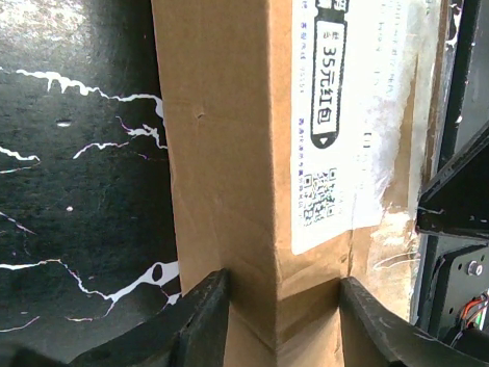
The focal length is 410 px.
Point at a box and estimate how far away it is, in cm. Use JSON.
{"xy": [298, 85], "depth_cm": 10.5}
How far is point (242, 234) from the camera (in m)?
0.124
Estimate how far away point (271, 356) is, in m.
0.129
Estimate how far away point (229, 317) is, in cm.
14.5
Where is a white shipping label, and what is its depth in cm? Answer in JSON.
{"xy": [356, 48], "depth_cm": 11.5}
